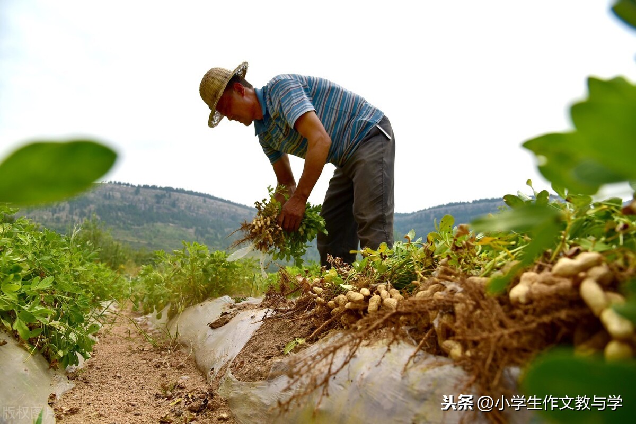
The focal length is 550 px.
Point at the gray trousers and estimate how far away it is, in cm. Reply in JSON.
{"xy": [360, 198], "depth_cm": 247.7}
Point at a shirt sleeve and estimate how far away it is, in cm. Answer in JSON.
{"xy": [291, 99], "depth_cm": 238.7}
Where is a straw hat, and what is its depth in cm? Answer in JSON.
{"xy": [217, 88], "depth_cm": 254.0}
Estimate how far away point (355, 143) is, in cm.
253.8
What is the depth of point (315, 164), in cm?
233.5
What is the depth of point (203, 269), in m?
2.60
